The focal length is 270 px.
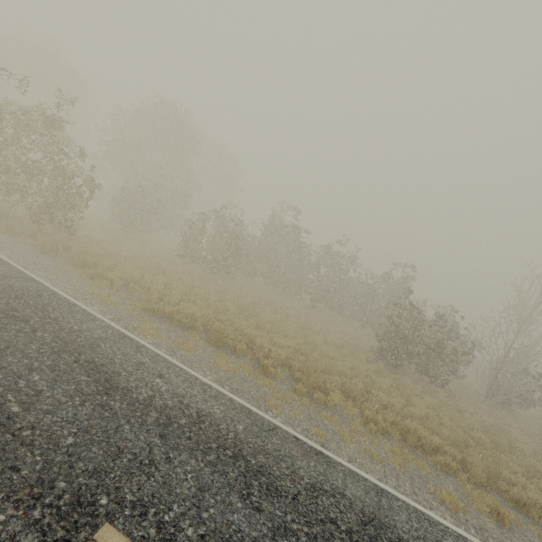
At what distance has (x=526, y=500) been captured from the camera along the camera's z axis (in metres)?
7.51

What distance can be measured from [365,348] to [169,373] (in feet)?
47.8

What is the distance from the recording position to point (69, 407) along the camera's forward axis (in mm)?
4023

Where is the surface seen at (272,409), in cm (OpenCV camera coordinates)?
(3, 346, 677)

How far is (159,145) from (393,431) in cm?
2729

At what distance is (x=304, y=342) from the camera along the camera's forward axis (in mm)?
13586

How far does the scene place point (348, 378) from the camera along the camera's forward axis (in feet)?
34.9

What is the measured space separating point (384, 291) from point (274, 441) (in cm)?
1938

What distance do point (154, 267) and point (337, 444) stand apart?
1252cm

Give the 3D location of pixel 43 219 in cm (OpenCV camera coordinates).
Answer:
(-1025, -231, 1222)

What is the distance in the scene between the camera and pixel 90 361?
5230 mm

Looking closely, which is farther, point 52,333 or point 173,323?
point 173,323

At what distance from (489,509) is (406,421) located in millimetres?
2382

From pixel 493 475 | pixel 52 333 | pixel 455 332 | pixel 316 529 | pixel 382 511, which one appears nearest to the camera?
pixel 316 529

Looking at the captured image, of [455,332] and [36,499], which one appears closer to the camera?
[36,499]

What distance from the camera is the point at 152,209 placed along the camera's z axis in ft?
63.7

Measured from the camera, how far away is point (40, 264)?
910cm

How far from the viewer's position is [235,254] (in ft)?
68.6

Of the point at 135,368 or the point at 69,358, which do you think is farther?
the point at 135,368

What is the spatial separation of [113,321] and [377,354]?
49.7 ft

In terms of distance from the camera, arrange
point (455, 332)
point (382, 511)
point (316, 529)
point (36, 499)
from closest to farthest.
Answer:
point (36, 499) < point (316, 529) < point (382, 511) < point (455, 332)

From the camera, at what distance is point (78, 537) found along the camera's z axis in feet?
8.75
